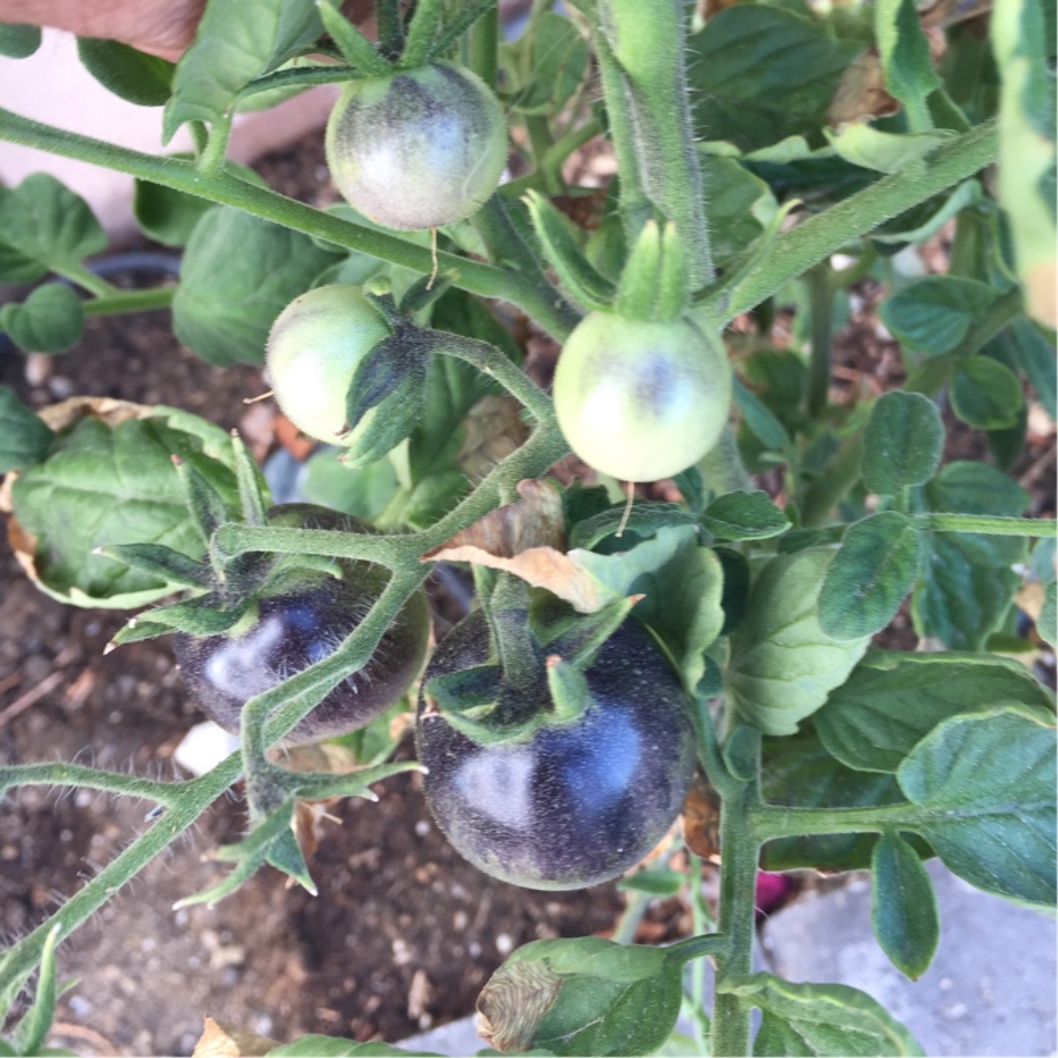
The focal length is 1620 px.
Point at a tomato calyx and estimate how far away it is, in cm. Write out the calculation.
Location: (527, 669)
Endpoints: (452, 725), (635, 595)
Size in pixels = sqrt((635 - 452)^2 + (725 - 595)^2) = 224 px
Physical size: about 3.3 cm
Depth = focal length * physical size / size in pixels = 1620 * 3.3 / 224 = 23.9 cm
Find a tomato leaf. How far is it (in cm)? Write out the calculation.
Location: (115, 503)
Endpoints: (33, 571), (213, 426)
Size in pixels = sqrt((213 - 33)^2 + (571 - 426)^2) = 231 px
Physical size: about 4.7 cm
Depth = focal length * physical size / size in pixels = 1620 * 4.7 / 231 = 33.0 cm
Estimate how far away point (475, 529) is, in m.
0.248
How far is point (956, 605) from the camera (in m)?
0.331
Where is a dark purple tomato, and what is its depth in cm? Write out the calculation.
Location: (564, 769)
Endpoints: (434, 813), (691, 726)
Size in pixels = sqrt((691 - 434)^2 + (813 - 726)^2) = 271 px
Physical size: about 4.1 cm
Depth = focal length * physical size / size in pixels = 1620 * 4.1 / 271 = 24.5 cm
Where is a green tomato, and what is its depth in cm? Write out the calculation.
Location: (417, 146)
Endpoints: (327, 163), (505, 130)
Size in pixels = sqrt((505 - 327)^2 + (163 - 130)^2) = 181 px
Physical size: about 2.5 cm
Depth = focal length * physical size / size in pixels = 1620 * 2.5 / 181 = 22.4 cm
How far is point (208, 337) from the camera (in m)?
0.347
